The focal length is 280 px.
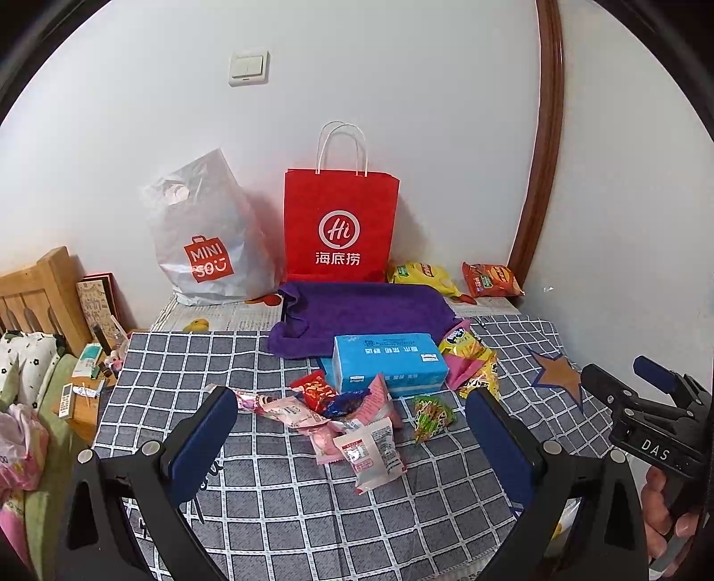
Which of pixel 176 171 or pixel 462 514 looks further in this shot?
pixel 176 171

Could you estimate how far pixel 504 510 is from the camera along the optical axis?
0.229m

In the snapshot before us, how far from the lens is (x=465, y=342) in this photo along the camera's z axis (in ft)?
1.338

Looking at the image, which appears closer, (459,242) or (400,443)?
(400,443)

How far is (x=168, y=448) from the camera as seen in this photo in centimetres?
6.0

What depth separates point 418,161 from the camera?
0.578 m

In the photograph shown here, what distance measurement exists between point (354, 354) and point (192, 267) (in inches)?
14.94

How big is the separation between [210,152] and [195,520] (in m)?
0.533

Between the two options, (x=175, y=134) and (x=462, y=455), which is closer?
(x=462, y=455)

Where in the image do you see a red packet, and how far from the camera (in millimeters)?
(315,389), 352 millimeters

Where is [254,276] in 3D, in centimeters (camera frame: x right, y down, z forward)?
(-20.2, -7.0, 54.4)

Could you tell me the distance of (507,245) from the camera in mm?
745

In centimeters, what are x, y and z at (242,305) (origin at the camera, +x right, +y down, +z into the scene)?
(-23.3, -1.0, 55.4)

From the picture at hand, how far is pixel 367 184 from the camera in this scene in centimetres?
49.6

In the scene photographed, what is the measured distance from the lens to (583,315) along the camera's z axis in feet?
1.708

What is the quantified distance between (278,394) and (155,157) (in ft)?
2.004

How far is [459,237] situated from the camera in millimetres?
712

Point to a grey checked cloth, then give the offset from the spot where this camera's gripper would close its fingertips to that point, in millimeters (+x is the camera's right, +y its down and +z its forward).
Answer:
(286, 505), offset (-69, 173, 102)

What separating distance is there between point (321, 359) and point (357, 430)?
172 mm
